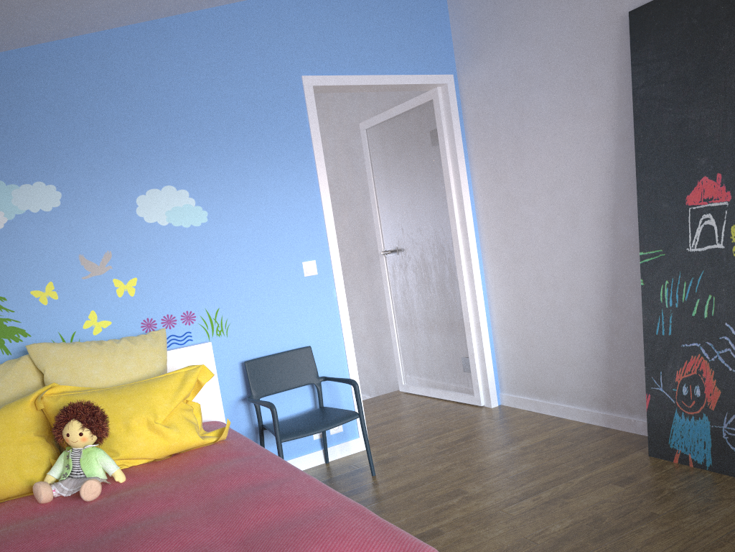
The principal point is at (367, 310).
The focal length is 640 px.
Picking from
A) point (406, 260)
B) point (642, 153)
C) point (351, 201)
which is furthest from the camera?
point (351, 201)

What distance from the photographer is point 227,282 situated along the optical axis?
10.8 feet

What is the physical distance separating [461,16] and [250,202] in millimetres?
1765

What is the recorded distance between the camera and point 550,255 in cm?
357

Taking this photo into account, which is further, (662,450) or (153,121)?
(153,121)

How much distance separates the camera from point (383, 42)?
372 cm

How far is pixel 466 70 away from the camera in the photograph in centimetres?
389

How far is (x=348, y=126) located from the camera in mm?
5281

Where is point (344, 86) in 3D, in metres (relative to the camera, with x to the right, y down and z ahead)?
(-0.13, -1.28, 3.62)

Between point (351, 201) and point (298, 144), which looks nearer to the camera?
point (298, 144)

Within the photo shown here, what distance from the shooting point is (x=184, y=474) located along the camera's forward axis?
2270 mm

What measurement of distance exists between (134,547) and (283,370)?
1.75m

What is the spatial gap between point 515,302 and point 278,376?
1.53 metres

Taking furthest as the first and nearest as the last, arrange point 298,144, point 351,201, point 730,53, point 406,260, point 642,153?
point 351,201, point 406,260, point 298,144, point 642,153, point 730,53

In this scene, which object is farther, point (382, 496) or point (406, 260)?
point (406, 260)

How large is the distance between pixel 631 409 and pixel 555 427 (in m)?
0.45

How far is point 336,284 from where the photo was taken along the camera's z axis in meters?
3.59

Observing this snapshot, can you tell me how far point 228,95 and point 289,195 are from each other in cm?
59

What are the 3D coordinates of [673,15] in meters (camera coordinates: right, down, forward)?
(1.28, -1.24, 2.66)

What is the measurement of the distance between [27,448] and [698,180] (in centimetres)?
281

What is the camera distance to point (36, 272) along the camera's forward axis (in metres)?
2.87

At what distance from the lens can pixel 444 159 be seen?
405 centimetres

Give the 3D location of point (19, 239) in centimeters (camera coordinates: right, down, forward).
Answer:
(-155, -32, 284)
